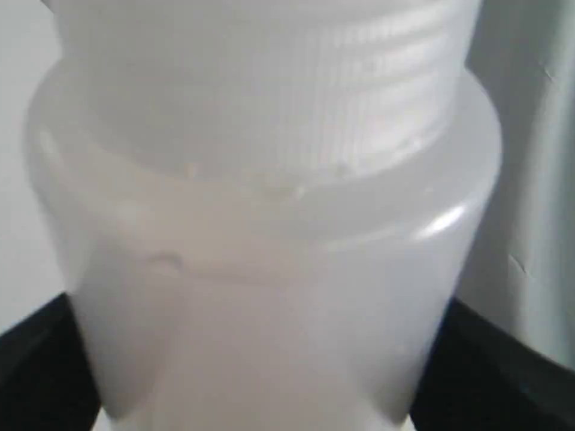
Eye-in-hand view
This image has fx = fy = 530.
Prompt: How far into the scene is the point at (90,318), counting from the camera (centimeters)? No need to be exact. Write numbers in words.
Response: Ten centimetres

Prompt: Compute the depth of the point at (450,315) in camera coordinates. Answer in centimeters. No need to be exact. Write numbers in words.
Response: Ten centimetres

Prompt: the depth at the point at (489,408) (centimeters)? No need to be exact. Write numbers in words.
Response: Eight centimetres

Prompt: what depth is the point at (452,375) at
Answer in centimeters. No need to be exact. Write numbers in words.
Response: Nine centimetres

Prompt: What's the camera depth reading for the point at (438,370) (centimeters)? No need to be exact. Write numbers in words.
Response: Ten centimetres

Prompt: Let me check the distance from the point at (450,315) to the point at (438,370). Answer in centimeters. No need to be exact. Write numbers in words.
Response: One centimetre

